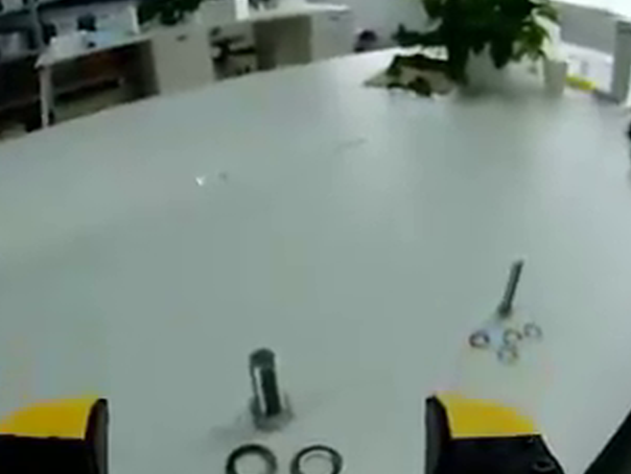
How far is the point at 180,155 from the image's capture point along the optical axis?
28.79 inches

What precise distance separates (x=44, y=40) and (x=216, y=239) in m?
5.11

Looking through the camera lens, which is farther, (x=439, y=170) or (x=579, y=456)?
(x=439, y=170)

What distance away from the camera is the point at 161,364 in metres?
0.35

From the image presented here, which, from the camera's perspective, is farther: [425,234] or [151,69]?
[151,69]

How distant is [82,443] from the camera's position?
0.245 feet

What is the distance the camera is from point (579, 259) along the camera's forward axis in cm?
44.1

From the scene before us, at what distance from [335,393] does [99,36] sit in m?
3.18

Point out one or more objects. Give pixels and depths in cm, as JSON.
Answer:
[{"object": "stud", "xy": [266, 383], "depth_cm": 28.1}]

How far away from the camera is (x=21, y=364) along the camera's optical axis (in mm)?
340

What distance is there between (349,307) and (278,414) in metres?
0.13

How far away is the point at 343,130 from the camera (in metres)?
0.79

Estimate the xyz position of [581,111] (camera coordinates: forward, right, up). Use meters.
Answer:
(0.879, 0.638, 0.278)

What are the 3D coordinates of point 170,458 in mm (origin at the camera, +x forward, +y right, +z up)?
(277, -99, -161)

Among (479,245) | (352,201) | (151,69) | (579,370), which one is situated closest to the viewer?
(579,370)

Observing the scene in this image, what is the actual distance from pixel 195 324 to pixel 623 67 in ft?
3.96

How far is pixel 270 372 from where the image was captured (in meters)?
0.28

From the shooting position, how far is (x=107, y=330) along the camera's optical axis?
38.4cm
